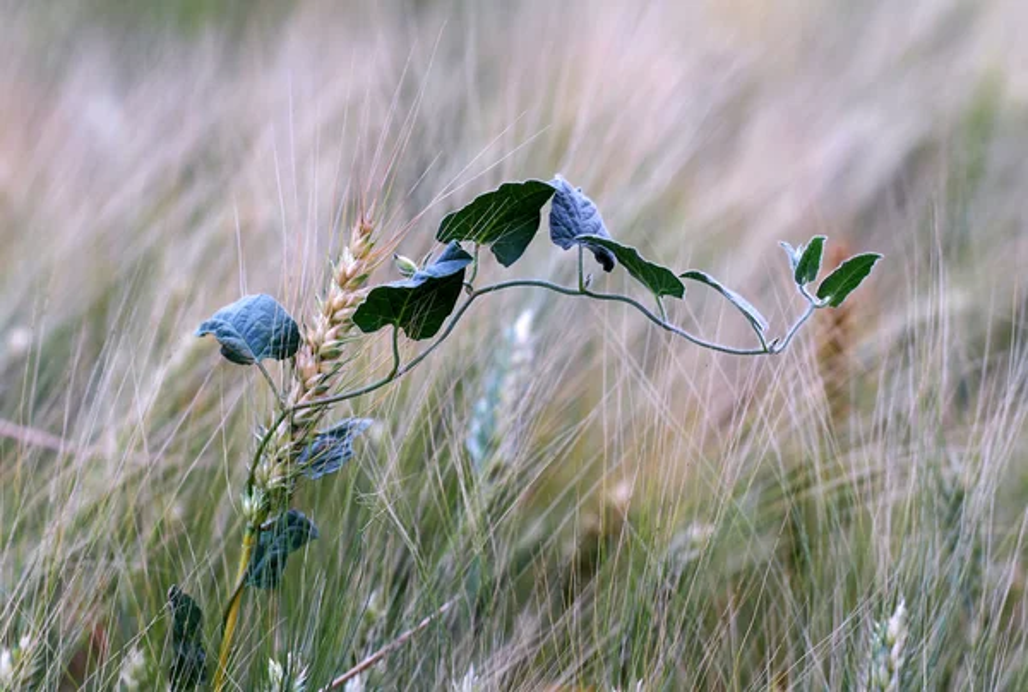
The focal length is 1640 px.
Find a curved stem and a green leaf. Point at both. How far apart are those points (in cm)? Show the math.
Curved stem: pixel (566, 292), depth ~ 46.9 cm
Green leaf: pixel (501, 220), depth ~ 47.8 cm
Offset across the image ~ 2.8 cm
Depth offset = 47.8 - 46.9 = 0.9 cm
Total distance = sqrt(offset across the image**2 + depth offset**2) = sqrt(2.8**2 + 0.9**2) = 2.9 cm
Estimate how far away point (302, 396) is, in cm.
48.8
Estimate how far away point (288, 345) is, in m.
0.481
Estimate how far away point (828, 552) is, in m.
0.622
